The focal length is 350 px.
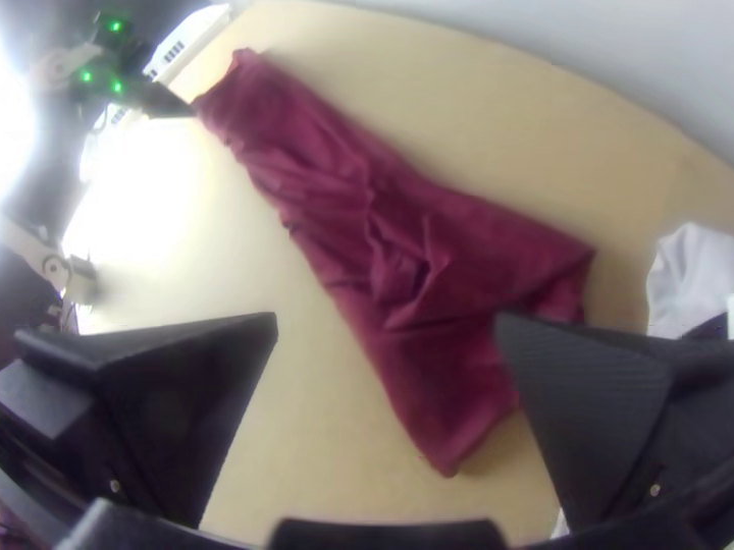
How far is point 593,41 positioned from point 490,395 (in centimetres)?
46.7

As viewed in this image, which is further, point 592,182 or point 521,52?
point 521,52

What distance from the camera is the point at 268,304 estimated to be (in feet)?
1.16

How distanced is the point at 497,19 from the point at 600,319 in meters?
0.47

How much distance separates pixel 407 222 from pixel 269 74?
0.35 m

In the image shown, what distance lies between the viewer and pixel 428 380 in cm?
26.3

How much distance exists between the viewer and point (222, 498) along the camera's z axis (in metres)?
0.31

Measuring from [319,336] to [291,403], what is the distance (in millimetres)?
73

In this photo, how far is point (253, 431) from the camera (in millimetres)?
321

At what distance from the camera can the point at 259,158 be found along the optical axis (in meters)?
0.40

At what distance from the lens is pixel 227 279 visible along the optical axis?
0.38 m

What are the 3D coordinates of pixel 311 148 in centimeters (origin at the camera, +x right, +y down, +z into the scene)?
(-6.5, -14.4, 38.0)

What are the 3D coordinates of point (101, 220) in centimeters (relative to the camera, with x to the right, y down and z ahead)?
(-52.9, -8.8, 54.1)

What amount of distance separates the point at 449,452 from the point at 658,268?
0.22 metres

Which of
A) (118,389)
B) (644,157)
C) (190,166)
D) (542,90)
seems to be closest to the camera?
(118,389)

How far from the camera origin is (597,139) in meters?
0.28

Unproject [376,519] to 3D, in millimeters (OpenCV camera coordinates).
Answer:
(4, 223, 259)

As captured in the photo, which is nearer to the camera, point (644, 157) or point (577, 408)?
point (577, 408)

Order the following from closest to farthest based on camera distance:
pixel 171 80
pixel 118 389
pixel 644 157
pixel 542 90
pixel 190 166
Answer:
1. pixel 118 389
2. pixel 644 157
3. pixel 542 90
4. pixel 190 166
5. pixel 171 80

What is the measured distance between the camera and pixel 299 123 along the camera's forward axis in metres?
0.40

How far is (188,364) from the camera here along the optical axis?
6.5 centimetres

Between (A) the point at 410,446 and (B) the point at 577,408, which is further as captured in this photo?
(A) the point at 410,446

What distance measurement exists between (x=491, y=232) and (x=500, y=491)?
0.22 meters
